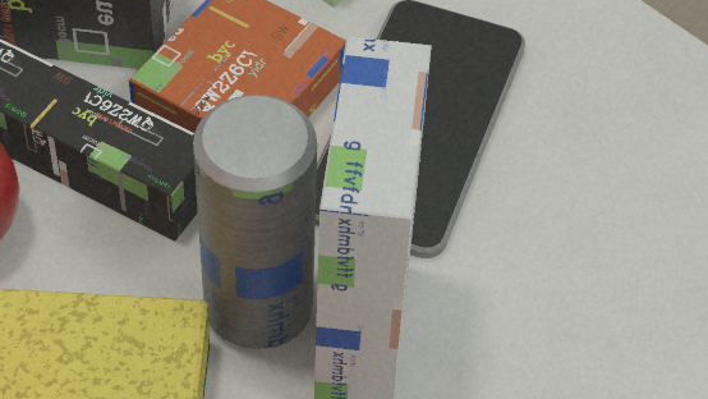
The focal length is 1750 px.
viewer distance to the box located at (238,59) - 91 centimetres
depth at the can located at (256,219) - 75 centimetres
more distant of pixel (629,393) / pixel (401,226) - Pixel (629,393)
